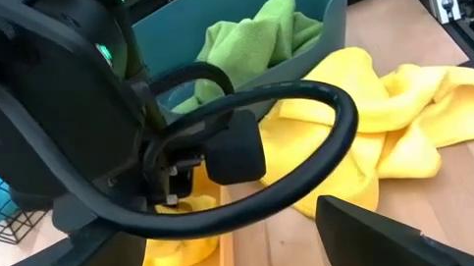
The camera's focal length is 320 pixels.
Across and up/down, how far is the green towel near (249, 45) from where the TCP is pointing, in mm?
Slide 38 millimetres right and 55 millimetres up.
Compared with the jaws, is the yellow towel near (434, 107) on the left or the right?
Right, as far as I can tell.
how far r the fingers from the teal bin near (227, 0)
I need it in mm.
Estimated at 408 millimetres.
